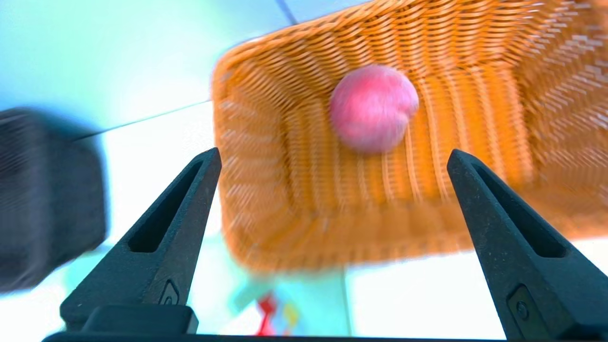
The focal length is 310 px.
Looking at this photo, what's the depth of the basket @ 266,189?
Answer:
Around 11.9 inches.
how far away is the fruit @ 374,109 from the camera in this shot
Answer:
It's roughly 9.5 inches from the lens.
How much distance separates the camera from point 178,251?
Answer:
Maybe 3.1 inches.
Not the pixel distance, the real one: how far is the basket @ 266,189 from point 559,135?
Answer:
Best guess: 9.7 inches.
